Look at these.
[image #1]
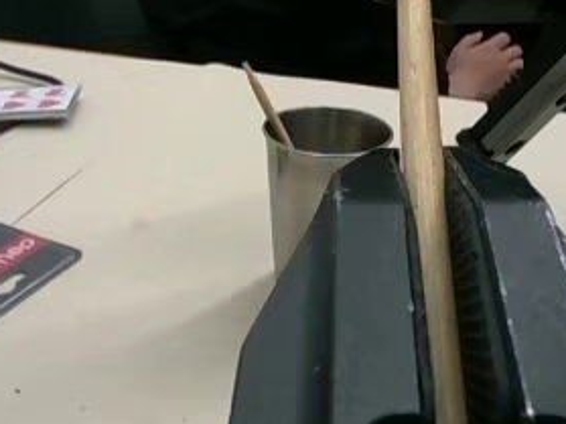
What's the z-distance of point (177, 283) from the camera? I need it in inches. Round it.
16in
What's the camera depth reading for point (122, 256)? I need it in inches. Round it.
17in
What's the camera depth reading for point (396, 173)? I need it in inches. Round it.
3in
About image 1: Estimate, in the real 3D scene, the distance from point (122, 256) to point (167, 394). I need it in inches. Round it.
5in
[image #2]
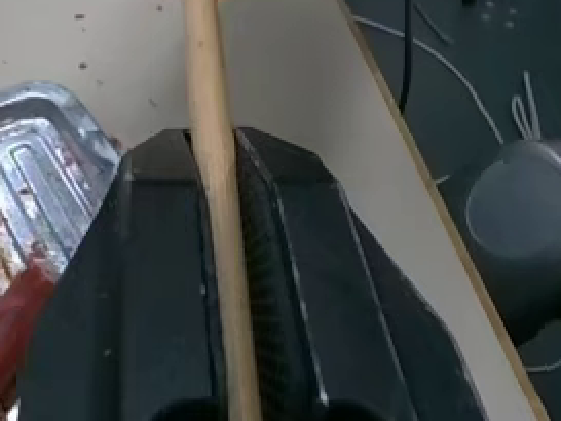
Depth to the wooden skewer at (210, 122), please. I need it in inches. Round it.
4in
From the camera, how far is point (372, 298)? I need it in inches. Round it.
3in
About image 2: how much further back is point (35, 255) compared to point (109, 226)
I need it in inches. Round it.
7in
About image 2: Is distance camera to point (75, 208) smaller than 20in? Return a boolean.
true
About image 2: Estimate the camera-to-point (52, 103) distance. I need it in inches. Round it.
11in
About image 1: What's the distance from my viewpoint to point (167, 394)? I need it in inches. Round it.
14in
